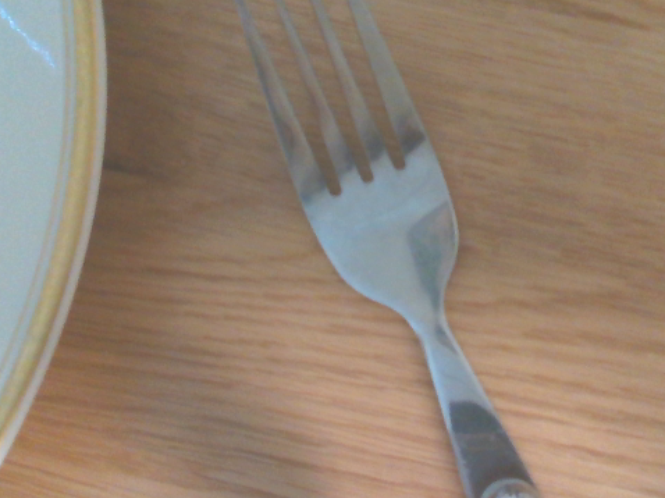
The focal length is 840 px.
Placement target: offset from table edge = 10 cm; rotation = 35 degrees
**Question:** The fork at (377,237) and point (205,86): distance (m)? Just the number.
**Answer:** 0.045

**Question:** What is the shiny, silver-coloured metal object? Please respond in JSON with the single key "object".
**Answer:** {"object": "fork"}

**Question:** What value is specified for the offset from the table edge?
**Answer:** 10 cm

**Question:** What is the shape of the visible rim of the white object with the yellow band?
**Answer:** The visible rim is curved, like an arc.

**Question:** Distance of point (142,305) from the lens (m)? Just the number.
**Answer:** 0.159

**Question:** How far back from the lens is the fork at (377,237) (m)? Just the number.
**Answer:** 0.155

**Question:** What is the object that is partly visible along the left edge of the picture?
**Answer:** A plate

